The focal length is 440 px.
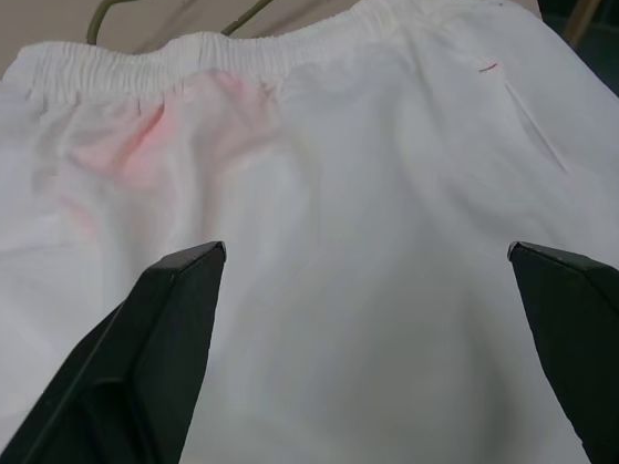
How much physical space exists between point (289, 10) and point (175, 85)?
87 millimetres

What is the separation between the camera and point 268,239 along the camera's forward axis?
180 mm

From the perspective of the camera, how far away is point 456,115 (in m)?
0.20

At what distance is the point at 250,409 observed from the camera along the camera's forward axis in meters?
0.14

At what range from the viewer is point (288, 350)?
15.2 cm

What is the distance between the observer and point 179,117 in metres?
0.22

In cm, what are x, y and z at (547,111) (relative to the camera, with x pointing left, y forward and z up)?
(-10.3, 18.4, 5.2)

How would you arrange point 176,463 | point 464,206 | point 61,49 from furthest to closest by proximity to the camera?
1. point 61,49
2. point 464,206
3. point 176,463

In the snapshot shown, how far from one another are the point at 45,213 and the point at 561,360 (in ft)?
0.67

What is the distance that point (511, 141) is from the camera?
0.601 feet

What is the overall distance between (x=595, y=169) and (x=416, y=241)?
0.08 m

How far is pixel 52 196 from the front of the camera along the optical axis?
0.20m

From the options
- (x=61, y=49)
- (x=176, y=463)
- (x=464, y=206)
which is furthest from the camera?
(x=61, y=49)

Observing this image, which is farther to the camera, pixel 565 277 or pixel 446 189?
pixel 446 189

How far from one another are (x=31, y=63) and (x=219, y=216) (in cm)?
15.5

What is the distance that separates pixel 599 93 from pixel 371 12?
0.12 m

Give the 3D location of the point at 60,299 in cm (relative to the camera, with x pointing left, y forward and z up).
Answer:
(9.9, 17.6, -2.7)

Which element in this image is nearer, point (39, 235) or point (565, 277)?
point (565, 277)

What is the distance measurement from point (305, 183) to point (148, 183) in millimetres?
72

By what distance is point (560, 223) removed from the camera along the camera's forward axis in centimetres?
16.1

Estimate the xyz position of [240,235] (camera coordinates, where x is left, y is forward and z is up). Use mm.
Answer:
(28, 183, -1)

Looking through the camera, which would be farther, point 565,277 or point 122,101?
point 122,101

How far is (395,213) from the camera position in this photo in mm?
175
